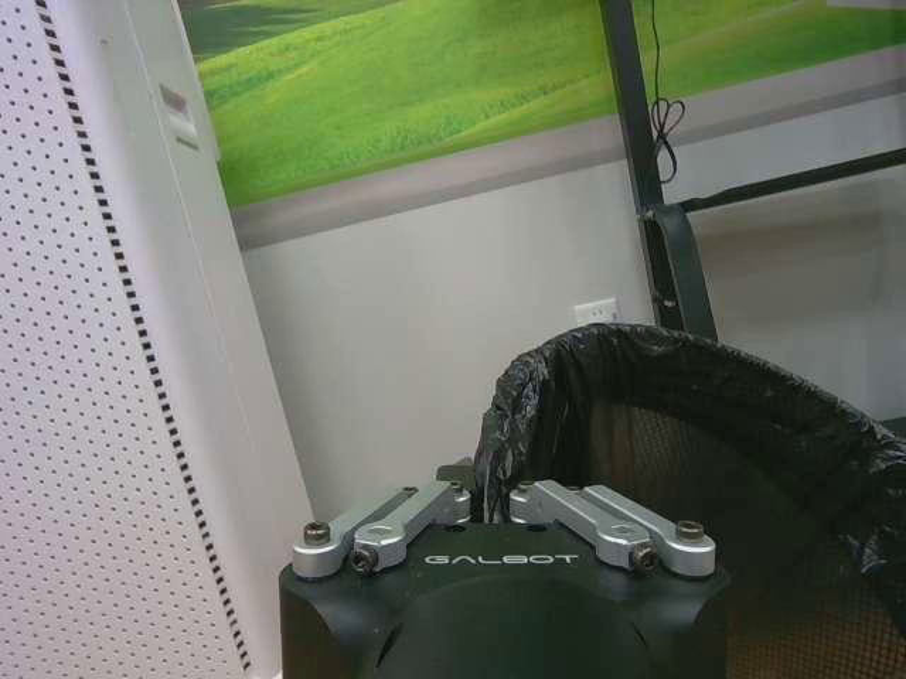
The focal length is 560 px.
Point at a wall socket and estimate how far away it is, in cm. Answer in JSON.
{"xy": [596, 311], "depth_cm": 109.7}
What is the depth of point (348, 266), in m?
1.104
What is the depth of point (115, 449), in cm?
60.3
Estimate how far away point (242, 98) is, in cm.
105.3
